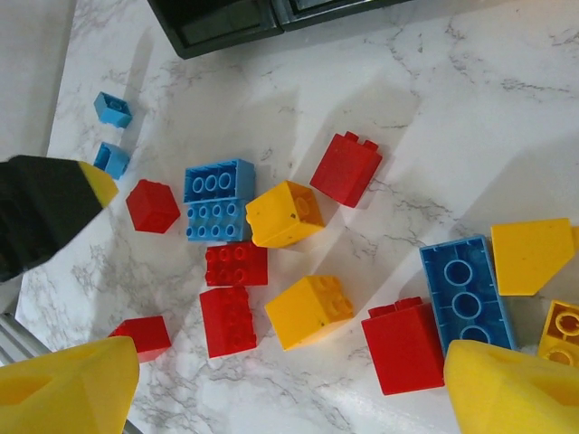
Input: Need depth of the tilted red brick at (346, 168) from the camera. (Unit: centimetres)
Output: 22.6 centimeters
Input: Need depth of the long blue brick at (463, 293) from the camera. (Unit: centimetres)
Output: 17.2 centimeters
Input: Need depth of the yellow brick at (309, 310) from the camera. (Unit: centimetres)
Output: 21.1 centimeters
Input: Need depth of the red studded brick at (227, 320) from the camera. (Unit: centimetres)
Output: 25.4 centimeters
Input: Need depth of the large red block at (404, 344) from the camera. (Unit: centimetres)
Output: 17.6 centimeters
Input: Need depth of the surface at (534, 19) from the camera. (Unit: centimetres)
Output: 18.8 centimeters
